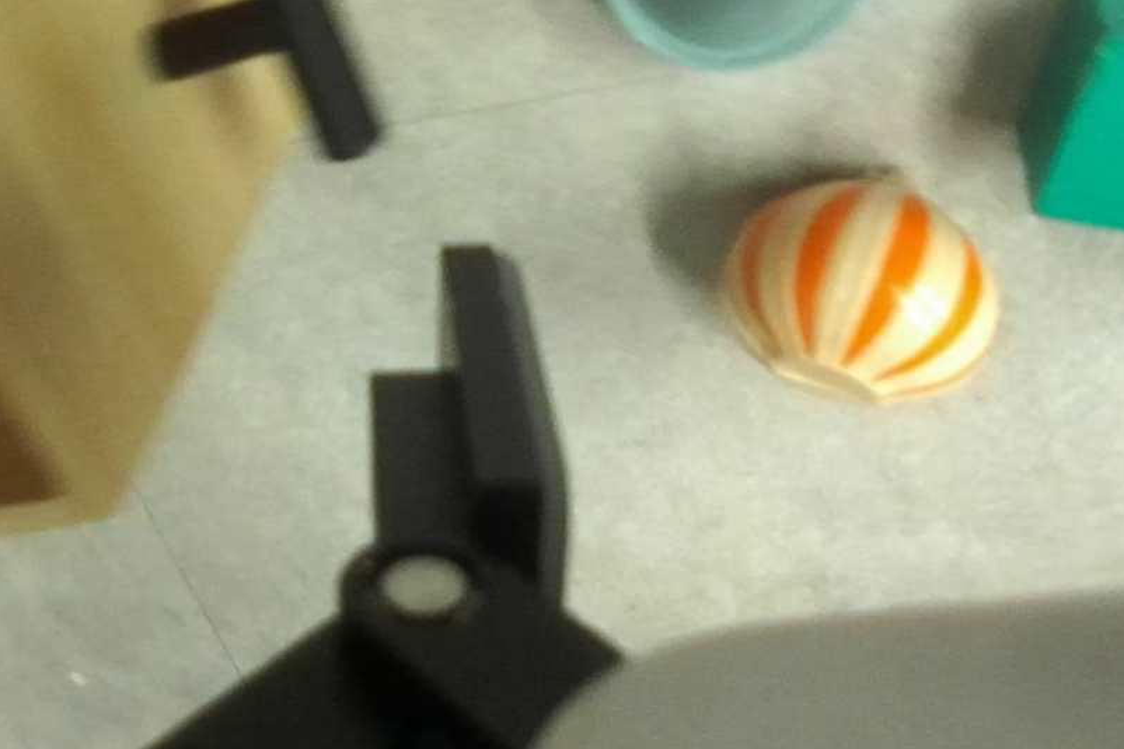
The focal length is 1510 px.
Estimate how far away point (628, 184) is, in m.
0.340
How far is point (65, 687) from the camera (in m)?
0.503
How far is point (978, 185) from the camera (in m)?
0.321
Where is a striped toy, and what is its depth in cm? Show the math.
Pixel: (865, 293)
Endpoints: (761, 207), (960, 380)
Size in the image = √((960 − 761)² + (380 − 207)²) = 264 px
Real size ≈ 5.1 cm
Depth = focal length × real size ÷ size in the image = 1510 × 5.1 ÷ 264 = 29.2 cm
